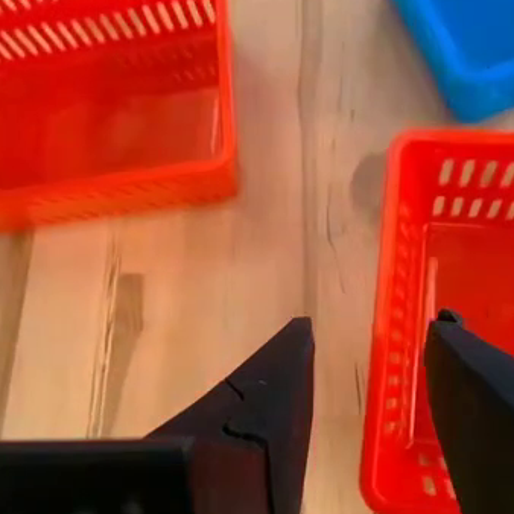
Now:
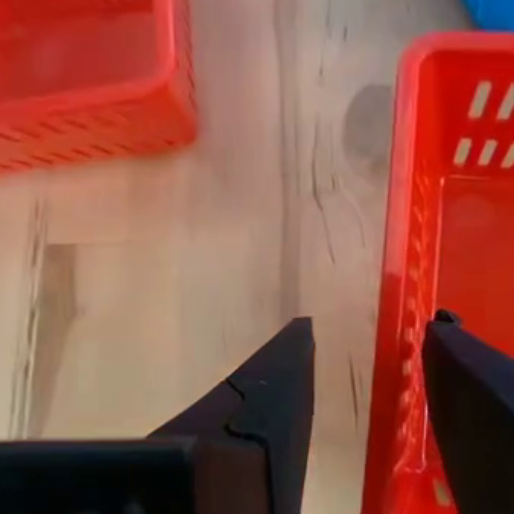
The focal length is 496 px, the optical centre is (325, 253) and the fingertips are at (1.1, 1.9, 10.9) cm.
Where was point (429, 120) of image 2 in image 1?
[410, 186]
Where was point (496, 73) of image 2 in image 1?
[464, 155]
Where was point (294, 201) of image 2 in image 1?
[312, 241]
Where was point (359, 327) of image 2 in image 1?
[361, 338]
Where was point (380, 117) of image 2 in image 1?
[378, 179]
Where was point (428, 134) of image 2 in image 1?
[409, 195]
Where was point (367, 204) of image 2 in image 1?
[368, 243]
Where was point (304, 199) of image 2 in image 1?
[320, 240]
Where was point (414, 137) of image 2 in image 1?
[398, 198]
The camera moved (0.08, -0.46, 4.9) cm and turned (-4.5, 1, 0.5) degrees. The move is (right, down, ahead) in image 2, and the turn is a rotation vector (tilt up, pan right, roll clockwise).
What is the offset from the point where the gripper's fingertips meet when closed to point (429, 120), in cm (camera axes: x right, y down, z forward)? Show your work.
In image 1: (410, 186)
Lens distortion: small
With the camera's turn undone = (410, 186) rotated by (4.5, -1, -0.5) degrees = (401, 145)
Disparity in x = 401 - 429 = -28 px
Pixels from centre = 401 - 325 = 76 px
Depth = (focal length * move right - pixels from centre * move ahead) / disparity = (496 * 0.08 - 76 * 4.9) / (-28) = (39.68 - 372.4) / (-28) = -332.72 / (-28) = 11.9 cm
Right of the camera = (x - centre x) * depth / focal length = (429 - 325) * 11.9 / 496 = 2.5 cm
Down from the camera = (y - centre y) * depth / focal length = (120 - 253) * 11.9 / 496 = -3.2 cm
From the fingertips = (right, down, depth) - fingertips = (2.5, -3.2, 11.9) - (1.1, 1.9, 10.9) = (1.4, -5.1, 1.0) cm
Between the fingers? no
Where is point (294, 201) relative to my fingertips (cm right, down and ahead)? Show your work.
In image 1: (312, 241)
Lens distortion: small
With the camera's turn undone = (312, 241) rotated by (4.5, -1, -0.5) degrees = (303, 202)
Disparity in x = 303 - 294 = 9 px, too small to triangulate
Depth by eye ≈ 16.2 cm
Right of the camera = (x - centre x) * depth / focal length = (294 - 325) * 16.2 / 496 = -1.0 cm
Down from the camera = (y - centre y) * depth / focal length = (201 - 253) * 16.2 / 496 = -1.7 cm
From the fingertips = (right, down, depth) - fingertips = (-1.0, -1.7, 16.2) - (1.1, 1.9, 10.9) = (-2.1, -3.6, 5.3) cm
Between the fingers? no
